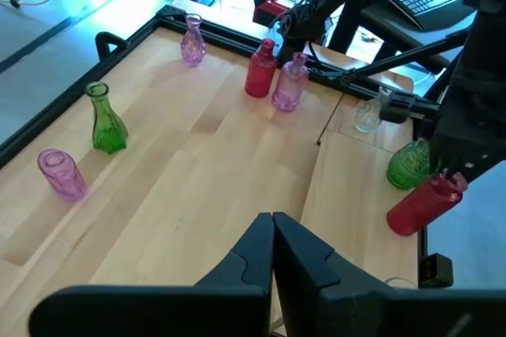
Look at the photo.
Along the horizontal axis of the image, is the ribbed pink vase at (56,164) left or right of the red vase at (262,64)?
left
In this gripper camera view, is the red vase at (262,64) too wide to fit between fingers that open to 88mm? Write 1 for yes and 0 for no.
0
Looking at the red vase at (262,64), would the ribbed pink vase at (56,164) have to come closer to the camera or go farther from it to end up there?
farther
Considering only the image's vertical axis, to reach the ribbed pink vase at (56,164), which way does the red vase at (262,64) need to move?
down
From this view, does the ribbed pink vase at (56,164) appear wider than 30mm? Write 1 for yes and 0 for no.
1
